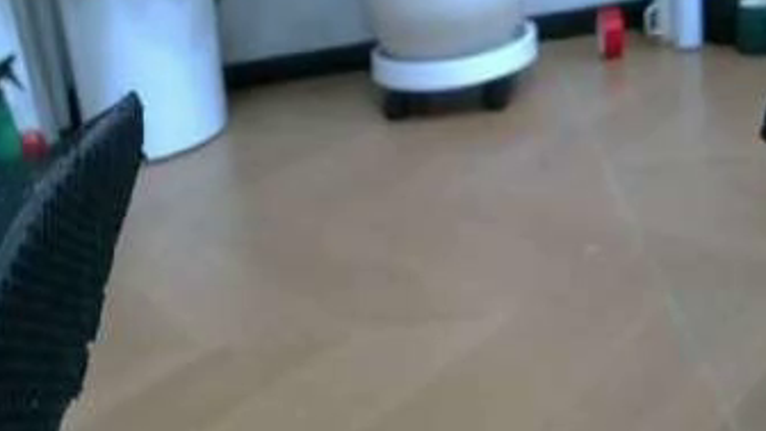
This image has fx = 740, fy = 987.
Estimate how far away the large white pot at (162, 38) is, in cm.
171.0
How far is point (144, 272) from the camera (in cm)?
124.1
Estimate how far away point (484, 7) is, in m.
1.615
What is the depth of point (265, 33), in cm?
221.6
